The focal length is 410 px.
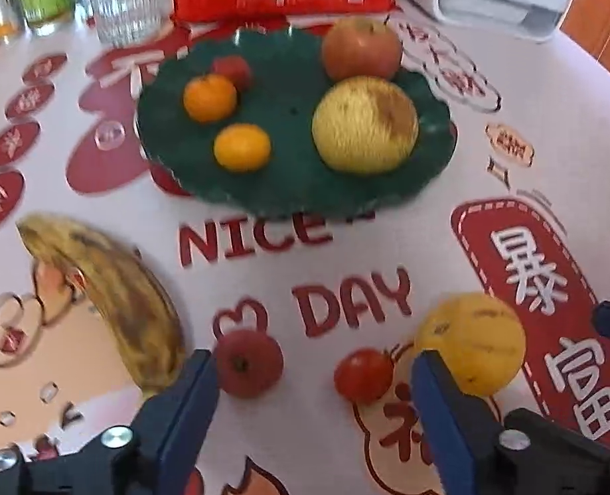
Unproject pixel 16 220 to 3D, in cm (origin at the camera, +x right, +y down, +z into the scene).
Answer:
(-20.5, -2.0, 23.6)

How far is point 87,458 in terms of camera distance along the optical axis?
0.064m

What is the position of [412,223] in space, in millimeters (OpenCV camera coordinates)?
(72, -16, 266)

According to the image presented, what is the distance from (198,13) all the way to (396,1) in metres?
0.300

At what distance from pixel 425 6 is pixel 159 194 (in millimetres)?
456

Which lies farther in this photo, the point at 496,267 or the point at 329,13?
the point at 329,13

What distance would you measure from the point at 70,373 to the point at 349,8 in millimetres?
493

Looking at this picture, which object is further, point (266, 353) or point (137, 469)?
point (266, 353)

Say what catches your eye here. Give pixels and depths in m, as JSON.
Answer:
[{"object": "small red fruit", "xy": [233, 70], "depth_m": 0.304}, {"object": "yellow melon", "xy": [472, 342], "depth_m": 0.165}, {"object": "tomato", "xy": [363, 375], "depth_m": 0.180}, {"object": "small red apple", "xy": [248, 362], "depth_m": 0.174}, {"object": "banana", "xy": [127, 291], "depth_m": 0.180}, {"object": "big yellow pear", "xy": [364, 125], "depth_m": 0.236}]

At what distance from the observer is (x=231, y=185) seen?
249mm

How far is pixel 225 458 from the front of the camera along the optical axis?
172 millimetres

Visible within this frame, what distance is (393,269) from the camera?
0.243m

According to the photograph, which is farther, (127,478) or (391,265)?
(391,265)

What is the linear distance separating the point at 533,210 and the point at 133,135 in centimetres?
32.2

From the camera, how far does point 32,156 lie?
27.3cm

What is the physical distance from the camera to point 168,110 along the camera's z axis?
0.931ft

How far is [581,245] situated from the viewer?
274 millimetres

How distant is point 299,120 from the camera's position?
306 mm
